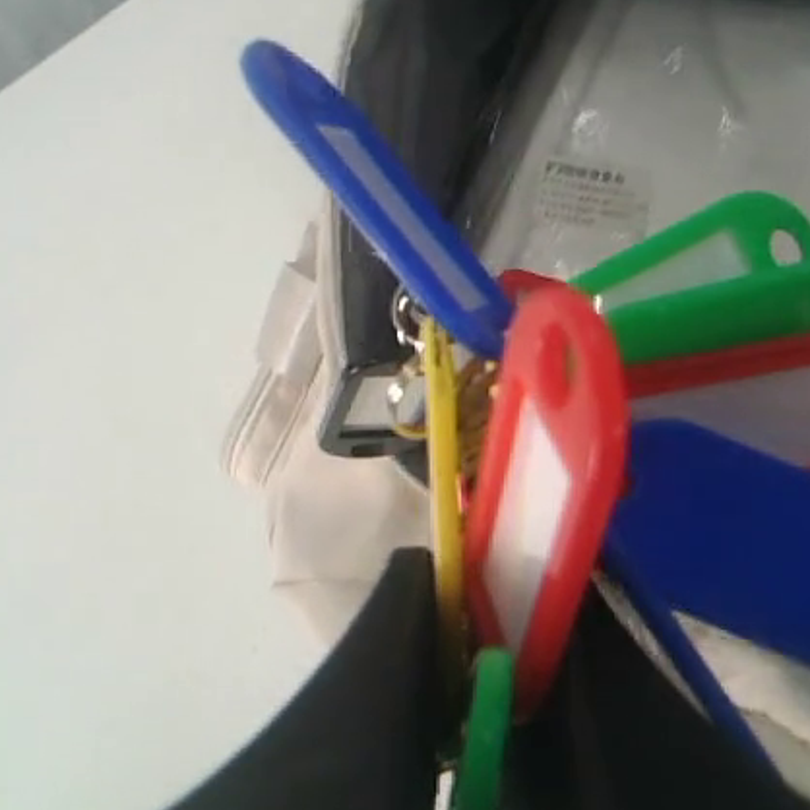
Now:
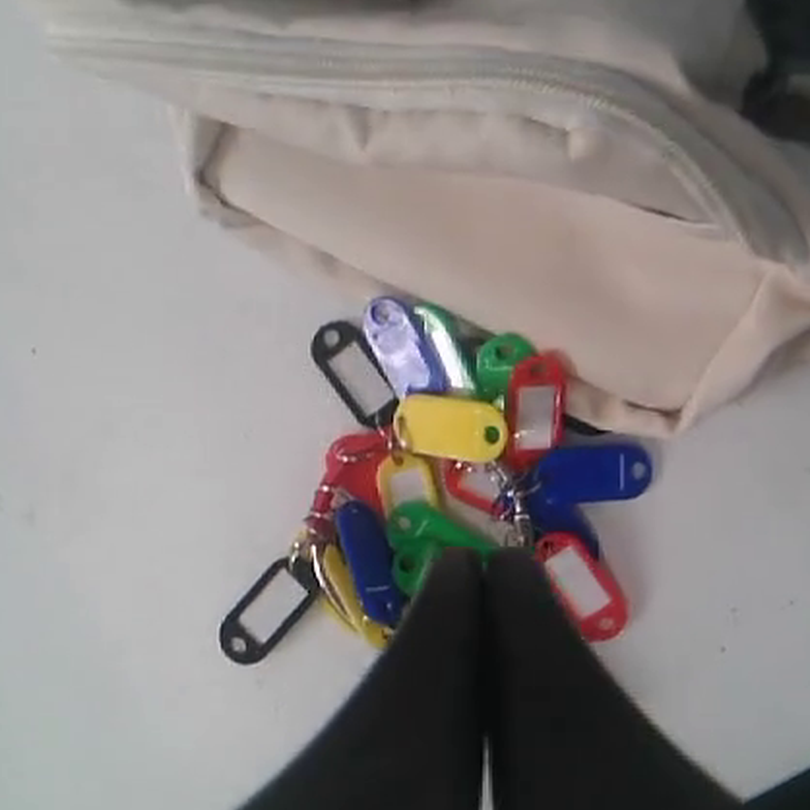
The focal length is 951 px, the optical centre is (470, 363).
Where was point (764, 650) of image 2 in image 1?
out of view
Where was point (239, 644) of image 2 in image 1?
out of view
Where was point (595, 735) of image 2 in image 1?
on the gripper
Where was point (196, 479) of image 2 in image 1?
out of view
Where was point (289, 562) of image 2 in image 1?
out of view
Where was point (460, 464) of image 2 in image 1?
out of view
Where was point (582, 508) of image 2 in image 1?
out of view
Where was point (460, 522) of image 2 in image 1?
out of view
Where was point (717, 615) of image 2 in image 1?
out of view
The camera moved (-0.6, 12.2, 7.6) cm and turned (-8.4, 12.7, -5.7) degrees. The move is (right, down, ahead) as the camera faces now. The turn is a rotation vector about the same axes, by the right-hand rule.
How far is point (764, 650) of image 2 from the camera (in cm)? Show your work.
In image 1: out of view, so can't triangulate
Estimated depth ≈ 36.8 cm
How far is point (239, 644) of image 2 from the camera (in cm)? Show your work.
In image 1: out of view, so can't triangulate
Estimated depth ≈ 37.3 cm
